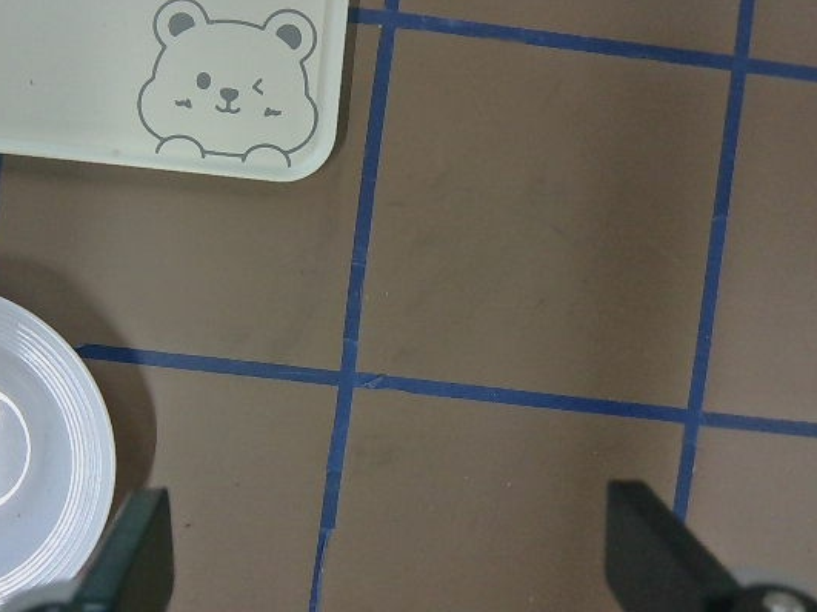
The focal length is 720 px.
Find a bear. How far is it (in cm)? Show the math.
Pixel: (226, 89)
Opposite edges: (153, 73), (309, 90)
Size in pixels = √((309 - 153)² + (90 - 73)²) = 157 px
True size ≈ 10.2 cm
Depth = focal length · true size / size in pixels = 720 · 10.2 / 157 = 46.8 cm
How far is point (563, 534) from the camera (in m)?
0.490
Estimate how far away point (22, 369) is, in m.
0.450
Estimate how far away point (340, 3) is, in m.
0.466
